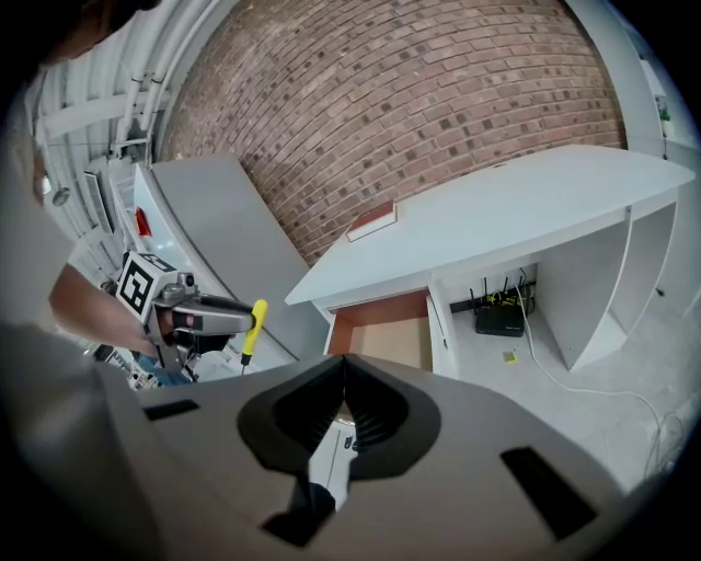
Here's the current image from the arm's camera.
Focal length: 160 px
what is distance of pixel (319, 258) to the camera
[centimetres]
109.1
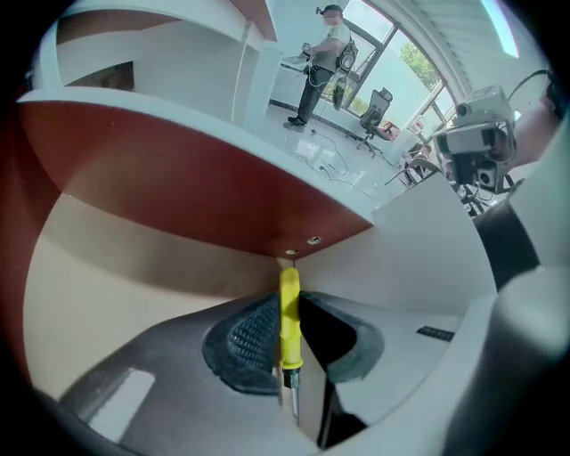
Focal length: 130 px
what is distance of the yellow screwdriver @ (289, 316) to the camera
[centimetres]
10.2
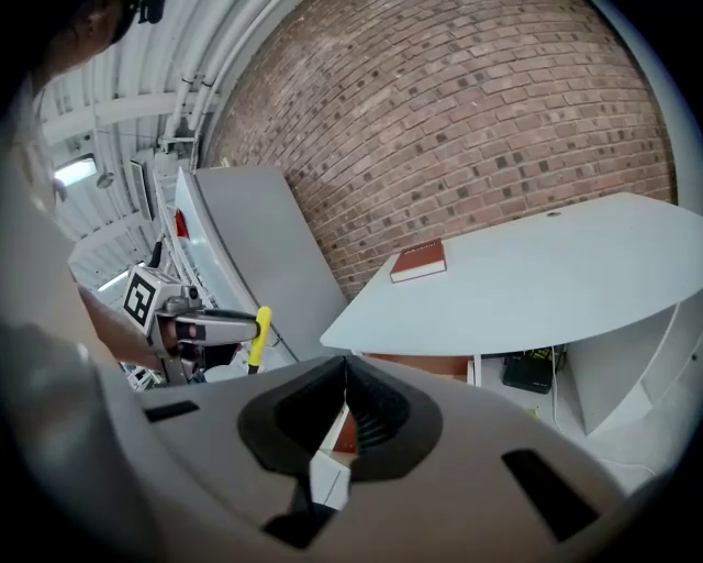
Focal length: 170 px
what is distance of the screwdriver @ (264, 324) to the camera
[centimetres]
19.5
